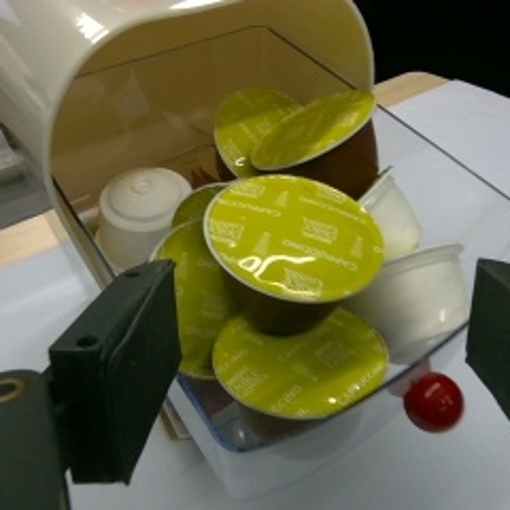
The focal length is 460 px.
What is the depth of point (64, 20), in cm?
13.1
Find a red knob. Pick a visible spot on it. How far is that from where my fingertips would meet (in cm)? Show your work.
Where the fingertips would meet: pixel (326, 285), depth ~ 11.4 cm
Red knob: pixel (434, 402), depth ~ 13.0 cm
Forward = object depth - fingertip depth = 13.0 - 11.4 = 1.6 cm
Right of the fingertips ~ 3.2 cm
Down from the fingertips ~ 3.4 cm
Total distance = sqrt(forward**2 + right**2 + down**2) = sqrt(1.6**2 + 3.2**2 + 3.4**2) = 4.9 cm
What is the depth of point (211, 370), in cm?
14.9
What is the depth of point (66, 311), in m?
0.333
